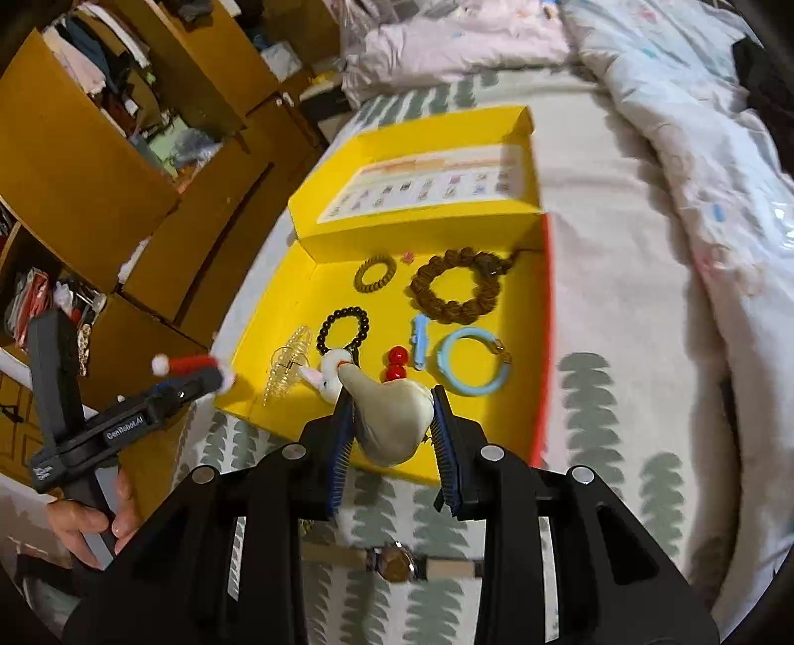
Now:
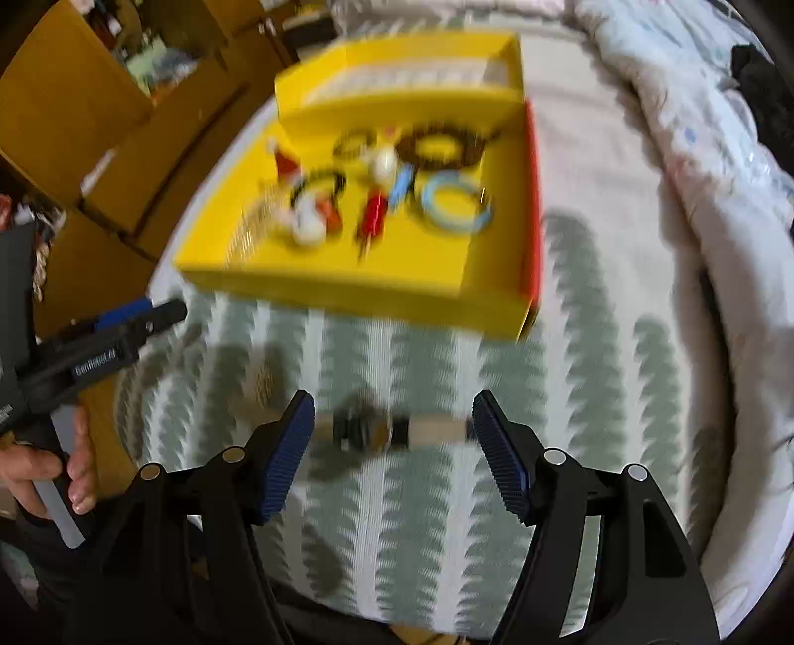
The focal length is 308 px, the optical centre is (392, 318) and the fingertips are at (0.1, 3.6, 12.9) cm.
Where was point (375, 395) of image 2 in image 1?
[401, 539]
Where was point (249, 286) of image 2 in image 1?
[287, 432]
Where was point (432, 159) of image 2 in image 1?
[449, 300]
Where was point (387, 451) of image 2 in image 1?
[410, 581]
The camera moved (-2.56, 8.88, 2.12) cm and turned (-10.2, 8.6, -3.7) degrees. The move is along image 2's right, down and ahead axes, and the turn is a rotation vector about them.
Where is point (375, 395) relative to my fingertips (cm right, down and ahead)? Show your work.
Same point in image 1: (401, 539)
Lens distortion: too large to triangulate
Estimated depth ≈ 22.1 cm
Right of the camera = (x − centre x) × depth ÷ focal length = (375 − 392) × 22.1 ÷ 308 = -1.2 cm
Down from the camera = (y − centre y) × depth ÷ focal length = (395 − 318) × 22.1 ÷ 308 = 5.5 cm
Offset = (right, down, depth) − fingertips = (-1.2, 5.5, 22.1) − (0.1, 3.6, 12.9) = (-1.3, 1.9, 9.2) cm
Between the fingers? no
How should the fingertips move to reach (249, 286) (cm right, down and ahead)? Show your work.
Same point in image 1: (287, 432)
Lens distortion: too large to triangulate
Estimated depth ≈ 24.7 cm
Right of the camera ≈ -12.4 cm
Down from the camera ≈ -2.8 cm
Offset = (right, down, depth) − fingertips = (-12.4, -2.8, 24.7) − (0.1, 3.6, 12.9) = (-12.5, -6.4, 11.8) cm
Between the fingers? no
